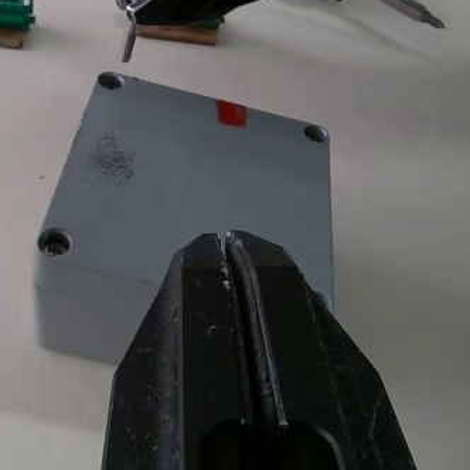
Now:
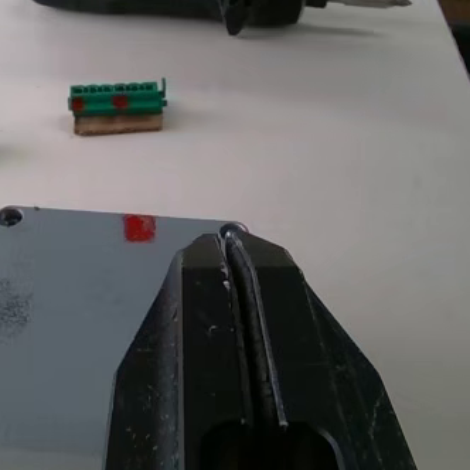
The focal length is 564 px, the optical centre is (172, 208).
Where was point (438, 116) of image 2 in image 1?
[467, 84]
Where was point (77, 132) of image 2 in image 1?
[135, 31]
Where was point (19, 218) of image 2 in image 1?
[118, 85]
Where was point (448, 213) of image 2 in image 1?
[468, 169]
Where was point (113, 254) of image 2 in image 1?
[209, 132]
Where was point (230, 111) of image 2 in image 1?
[280, 41]
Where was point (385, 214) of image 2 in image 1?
[414, 160]
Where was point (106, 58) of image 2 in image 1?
out of view
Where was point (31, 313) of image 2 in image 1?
[136, 168]
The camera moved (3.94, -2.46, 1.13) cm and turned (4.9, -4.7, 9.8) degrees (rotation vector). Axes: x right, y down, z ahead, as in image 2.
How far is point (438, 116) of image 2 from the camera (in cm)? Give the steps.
Same point in image 1: (467, 84)
Lens distortion: small
With the camera's turn undone = (467, 84) rotated by (-4.9, 4.7, -9.8) degrees = (500, 76)
Shift in x = 500 - 438 = 62 px
Pixels from centre = 500 - 172 = 328 px
Depth = (focal length * move right - pixels from centre * move ahead) / shift = (564 * 3.94 - 328 * 1.13) / 62 = (2222.16 - 370.64) / 62 = 1851.52 / 62 = 29.9 cm
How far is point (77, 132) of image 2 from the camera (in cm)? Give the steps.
Same point in image 1: (135, 31)
Lens distortion: small
With the camera's turn undone = (135, 31) rotated by (-4.9, 4.7, -9.8) degrees = (157, 88)
Shift in x = 157 - 77 = 80 px
Pixels from centre = 157 - 172 = -15 px
Depth = (focal length * move right - pixels from centre * move ahead) / shift = (564 * 3.94 - (-15) * 1.13) / 80 = (2222.16 - (-16.95)) / 80 = 2239.11 / 80 = 28.0 cm
